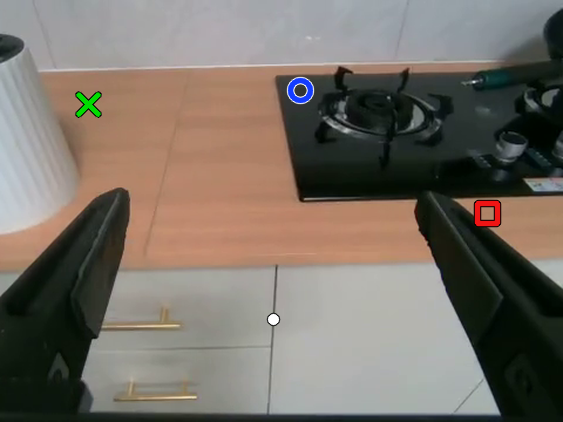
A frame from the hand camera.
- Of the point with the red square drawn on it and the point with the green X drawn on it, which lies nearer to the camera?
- the point with the red square drawn on it
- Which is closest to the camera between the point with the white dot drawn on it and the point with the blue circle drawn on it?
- the point with the white dot drawn on it
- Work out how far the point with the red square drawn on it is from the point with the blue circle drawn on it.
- 42 centimetres
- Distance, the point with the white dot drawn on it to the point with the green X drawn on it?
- 54 centimetres
